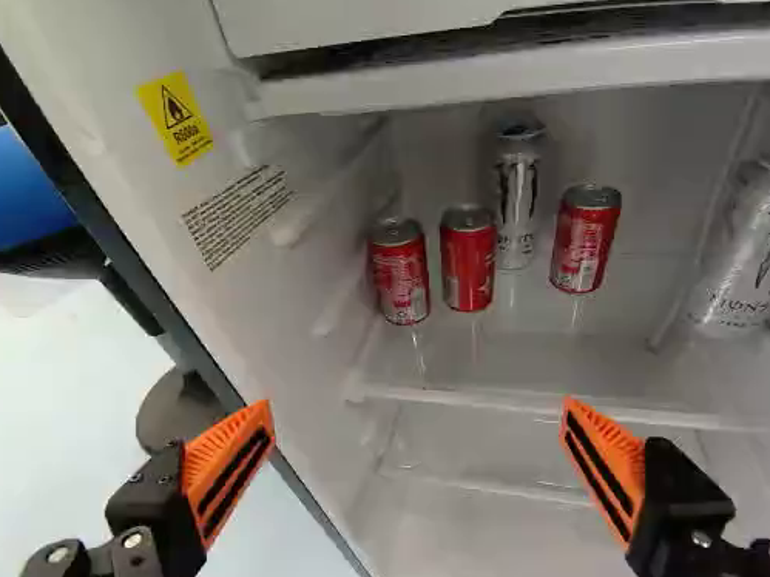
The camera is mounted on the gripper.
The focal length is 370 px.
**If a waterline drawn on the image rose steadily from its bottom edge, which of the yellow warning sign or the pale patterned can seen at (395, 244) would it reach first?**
The pale patterned can

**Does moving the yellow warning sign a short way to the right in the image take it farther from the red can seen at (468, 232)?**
No

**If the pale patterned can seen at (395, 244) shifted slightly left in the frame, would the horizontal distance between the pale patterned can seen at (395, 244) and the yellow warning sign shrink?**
Yes

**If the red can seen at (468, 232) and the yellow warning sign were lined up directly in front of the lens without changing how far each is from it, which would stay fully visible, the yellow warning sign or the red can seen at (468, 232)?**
The yellow warning sign

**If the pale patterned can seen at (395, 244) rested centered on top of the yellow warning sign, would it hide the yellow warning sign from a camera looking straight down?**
Yes

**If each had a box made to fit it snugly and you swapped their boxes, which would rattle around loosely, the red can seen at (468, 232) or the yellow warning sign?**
The yellow warning sign

